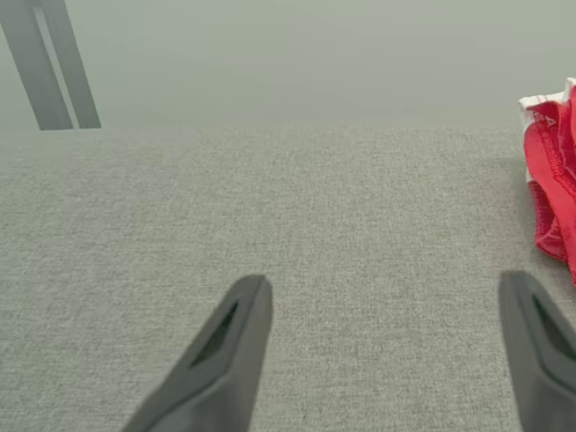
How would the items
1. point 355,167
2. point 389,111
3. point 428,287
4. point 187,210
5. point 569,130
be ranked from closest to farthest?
point 428,287, point 569,130, point 187,210, point 355,167, point 389,111

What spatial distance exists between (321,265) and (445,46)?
52.6cm

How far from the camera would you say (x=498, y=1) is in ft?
2.236

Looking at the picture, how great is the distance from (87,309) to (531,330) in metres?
0.225

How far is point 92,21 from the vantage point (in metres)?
0.730

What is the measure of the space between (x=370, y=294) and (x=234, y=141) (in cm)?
20.4

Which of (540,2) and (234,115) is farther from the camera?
(234,115)

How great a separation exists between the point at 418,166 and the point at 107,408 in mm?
236

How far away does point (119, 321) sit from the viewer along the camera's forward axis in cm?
26.2

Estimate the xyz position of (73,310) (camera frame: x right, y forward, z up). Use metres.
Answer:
(-0.095, 0.270, -0.043)

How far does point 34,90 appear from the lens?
0.781 metres

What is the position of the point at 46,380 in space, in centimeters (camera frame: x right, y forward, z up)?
(-9.5, 23.7, -6.5)

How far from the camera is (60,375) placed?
238 millimetres

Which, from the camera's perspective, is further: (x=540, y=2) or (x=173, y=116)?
(x=173, y=116)

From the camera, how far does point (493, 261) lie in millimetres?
276

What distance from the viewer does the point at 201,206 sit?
34.1 cm

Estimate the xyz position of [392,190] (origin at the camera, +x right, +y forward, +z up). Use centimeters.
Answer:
(6.3, 34.2, 1.5)

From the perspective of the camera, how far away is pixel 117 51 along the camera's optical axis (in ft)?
2.448

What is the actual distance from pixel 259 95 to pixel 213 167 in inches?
15.64

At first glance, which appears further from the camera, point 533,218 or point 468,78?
point 468,78

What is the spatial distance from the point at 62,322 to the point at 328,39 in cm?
54.8

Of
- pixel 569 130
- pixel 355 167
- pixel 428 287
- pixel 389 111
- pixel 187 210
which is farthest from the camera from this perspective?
pixel 389 111

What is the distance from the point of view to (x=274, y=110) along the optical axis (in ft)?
2.526
